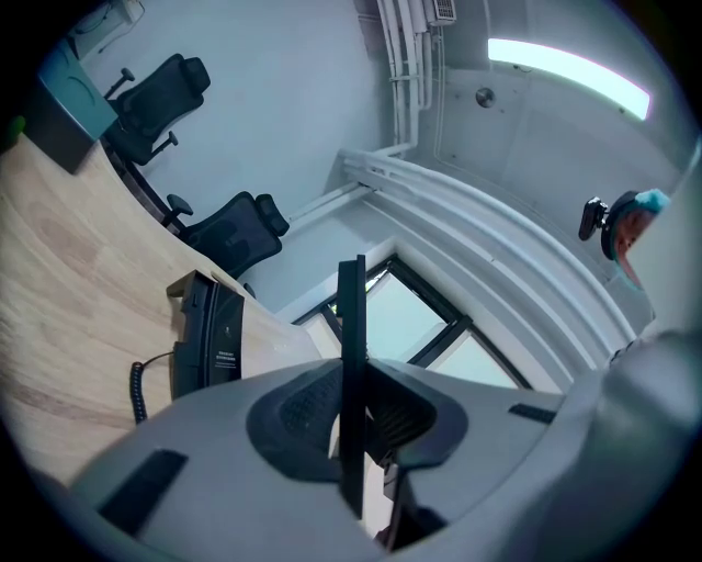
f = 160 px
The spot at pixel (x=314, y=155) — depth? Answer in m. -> 1.50 meters
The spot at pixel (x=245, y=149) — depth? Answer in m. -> 1.10 meters
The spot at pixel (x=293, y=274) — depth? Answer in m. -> 1.39 meters
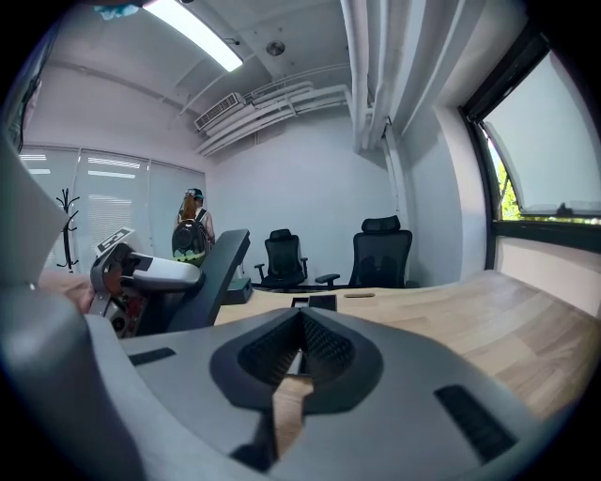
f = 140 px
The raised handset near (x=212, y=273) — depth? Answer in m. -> 0.13 meters
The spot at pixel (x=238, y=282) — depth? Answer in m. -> 0.60 meters
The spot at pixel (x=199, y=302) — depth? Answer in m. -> 0.11 meters
